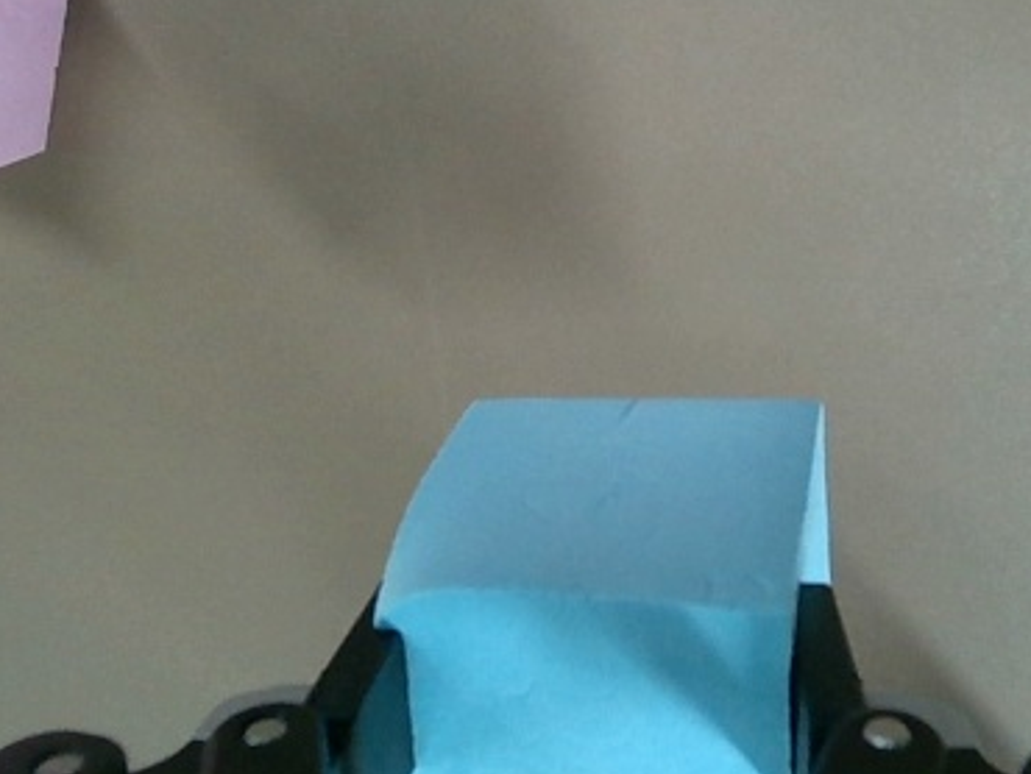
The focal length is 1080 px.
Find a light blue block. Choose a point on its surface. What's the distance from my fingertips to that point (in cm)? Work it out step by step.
Where the fingertips would meet: pixel (604, 675), depth ≈ 16.4 cm
Light blue block: pixel (597, 569), depth ≈ 13.7 cm
Ahead = object depth - fingertip depth = 13.7 - 16.4 = -2.7 cm
Right of the fingertips ≈ 0.1 cm
Down from the fingertips ≈ -2.4 cm
Distance = √(ahead² + right² + down²) = √((-2.7)² + 0.1² + (-2.4)²) = 3.6 cm
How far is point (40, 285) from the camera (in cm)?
31.8
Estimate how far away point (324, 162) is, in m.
0.303
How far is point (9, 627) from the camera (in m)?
0.356
